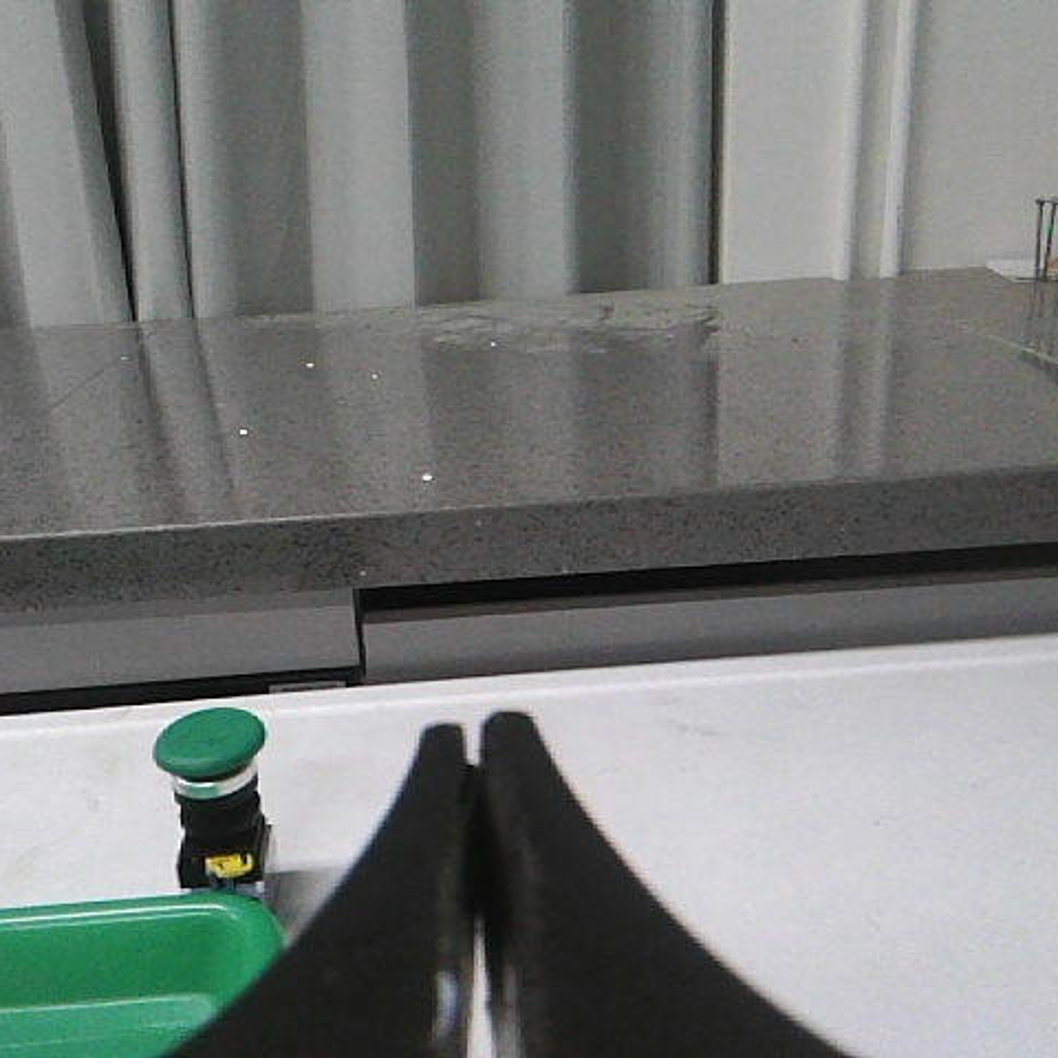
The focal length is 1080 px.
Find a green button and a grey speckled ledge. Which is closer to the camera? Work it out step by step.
Green button: pixel (212, 743), depth ~ 37.9 cm
Grey speckled ledge: pixel (1, 472), depth ~ 62.8 cm
Compare the depths: 37.9 < 62.8
Closer: green button
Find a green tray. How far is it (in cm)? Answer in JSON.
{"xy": [117, 979], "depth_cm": 37.2}
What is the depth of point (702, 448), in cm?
59.4
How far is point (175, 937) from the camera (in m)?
0.37
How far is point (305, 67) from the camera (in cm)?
108.1
